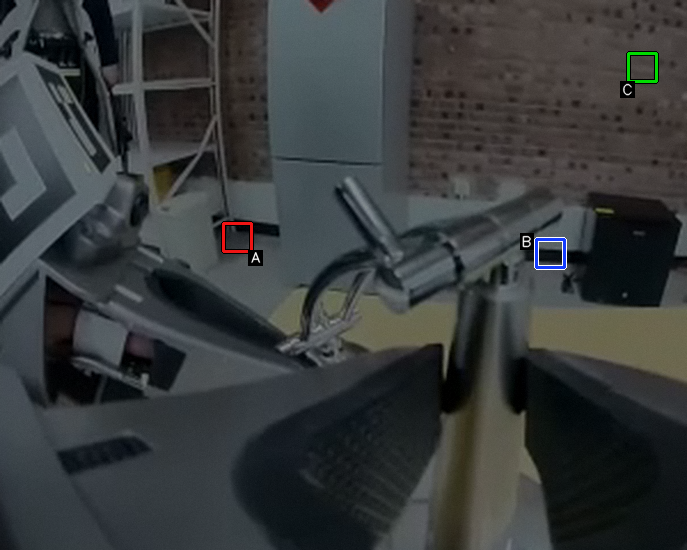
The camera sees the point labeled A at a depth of 2.56 m.
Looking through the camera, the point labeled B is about 1.83 m away.
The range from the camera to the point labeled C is 1.09 m.
